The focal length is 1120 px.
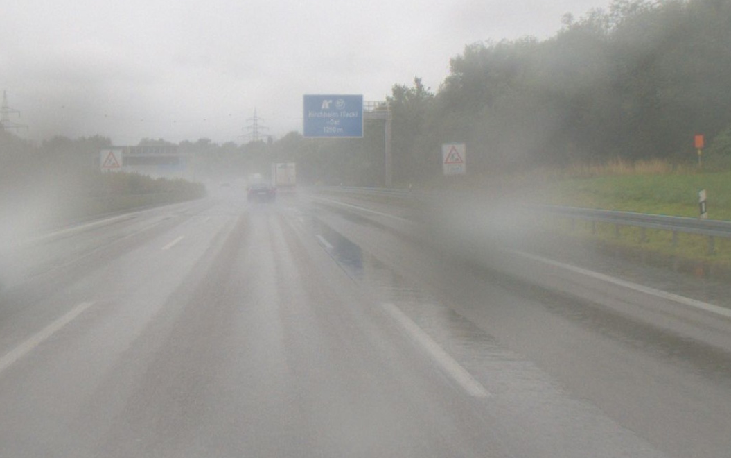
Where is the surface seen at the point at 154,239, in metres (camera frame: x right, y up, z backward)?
(-12.13, -0.56, -63.80)

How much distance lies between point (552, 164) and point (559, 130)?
69.6 inches

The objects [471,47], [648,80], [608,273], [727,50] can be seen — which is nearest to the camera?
[608,273]

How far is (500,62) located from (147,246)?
2212cm

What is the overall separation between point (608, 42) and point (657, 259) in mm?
51716

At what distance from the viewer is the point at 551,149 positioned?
196 feet

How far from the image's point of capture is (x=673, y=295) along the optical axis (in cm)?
1533

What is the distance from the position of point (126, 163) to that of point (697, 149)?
1229 inches

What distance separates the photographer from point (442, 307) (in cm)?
6042

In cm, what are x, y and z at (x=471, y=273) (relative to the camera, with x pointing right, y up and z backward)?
(565, -226, -6042)

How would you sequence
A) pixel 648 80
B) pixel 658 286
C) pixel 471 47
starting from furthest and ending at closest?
pixel 648 80
pixel 471 47
pixel 658 286

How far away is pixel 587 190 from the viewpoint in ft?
158

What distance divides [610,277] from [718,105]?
5174 cm

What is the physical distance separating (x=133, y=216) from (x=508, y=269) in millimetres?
21259

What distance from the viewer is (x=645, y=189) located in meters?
42.0

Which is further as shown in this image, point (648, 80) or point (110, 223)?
point (648, 80)

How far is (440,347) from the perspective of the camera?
2375 inches

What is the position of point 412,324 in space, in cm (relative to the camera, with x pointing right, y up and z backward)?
(249, -484, -6041)

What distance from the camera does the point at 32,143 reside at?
62.0m

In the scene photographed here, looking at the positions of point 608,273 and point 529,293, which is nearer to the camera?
point 608,273

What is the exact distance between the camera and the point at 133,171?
208ft

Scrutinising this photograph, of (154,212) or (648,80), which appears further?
(648,80)

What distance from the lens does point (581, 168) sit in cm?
5969
